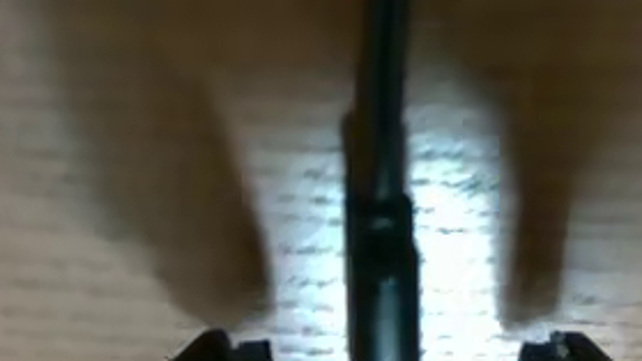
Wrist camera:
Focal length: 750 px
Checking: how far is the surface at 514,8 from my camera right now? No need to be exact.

approximately 81 millimeters

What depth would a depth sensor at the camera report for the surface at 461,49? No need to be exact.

approximately 83 millimeters

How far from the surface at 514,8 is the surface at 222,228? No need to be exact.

approximately 46 millimeters

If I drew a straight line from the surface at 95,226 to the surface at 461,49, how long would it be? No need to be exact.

approximately 51 millimeters

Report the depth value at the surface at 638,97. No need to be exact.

approximately 85 millimeters

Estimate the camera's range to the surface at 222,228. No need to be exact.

approximately 98 millimeters

